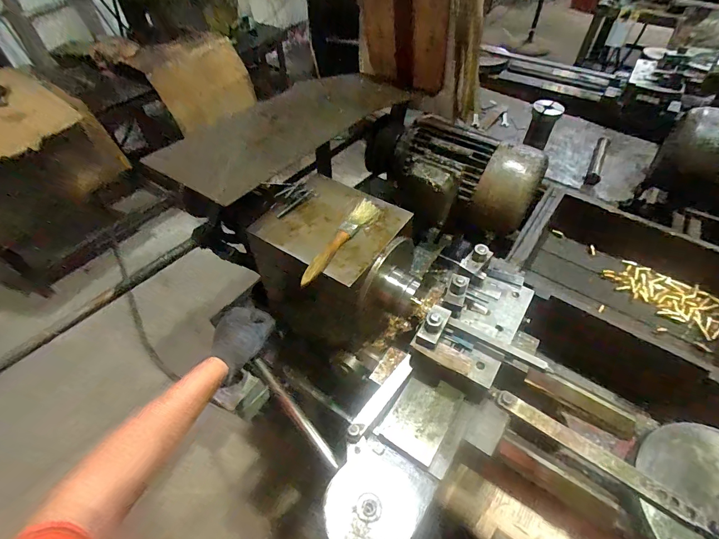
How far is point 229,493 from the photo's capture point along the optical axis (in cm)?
119.0

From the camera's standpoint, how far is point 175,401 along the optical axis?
40.9 cm

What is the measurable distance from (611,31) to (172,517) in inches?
121.82

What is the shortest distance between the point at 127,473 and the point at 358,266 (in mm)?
312

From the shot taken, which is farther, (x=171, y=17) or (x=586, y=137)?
(x=171, y=17)

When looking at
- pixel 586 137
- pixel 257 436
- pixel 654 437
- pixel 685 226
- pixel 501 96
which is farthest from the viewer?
pixel 257 436

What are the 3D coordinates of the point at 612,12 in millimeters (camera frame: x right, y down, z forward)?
(1460, -1483, 2102)

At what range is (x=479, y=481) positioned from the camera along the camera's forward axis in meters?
0.53

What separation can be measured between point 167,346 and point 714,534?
1723 mm

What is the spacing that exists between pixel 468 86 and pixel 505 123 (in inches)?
11.64

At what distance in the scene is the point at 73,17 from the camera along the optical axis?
1.94 meters

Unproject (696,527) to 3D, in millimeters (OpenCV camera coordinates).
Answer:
(362, 277, 391)

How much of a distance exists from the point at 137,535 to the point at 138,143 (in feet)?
7.34

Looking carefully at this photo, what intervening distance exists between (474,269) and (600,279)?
414 millimetres

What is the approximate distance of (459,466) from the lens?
54.6cm

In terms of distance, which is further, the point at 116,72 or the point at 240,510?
the point at 116,72

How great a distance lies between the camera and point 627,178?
2.746 feet

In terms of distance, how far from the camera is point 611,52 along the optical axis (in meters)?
2.18

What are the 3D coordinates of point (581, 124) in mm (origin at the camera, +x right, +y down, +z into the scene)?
(601, -392, 985)

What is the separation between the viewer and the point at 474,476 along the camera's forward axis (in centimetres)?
53.7

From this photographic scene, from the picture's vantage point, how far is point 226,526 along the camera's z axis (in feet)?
3.71

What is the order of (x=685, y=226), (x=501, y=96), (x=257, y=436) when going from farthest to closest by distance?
(x=257, y=436) → (x=501, y=96) → (x=685, y=226)

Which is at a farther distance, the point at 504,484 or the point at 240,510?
the point at 240,510
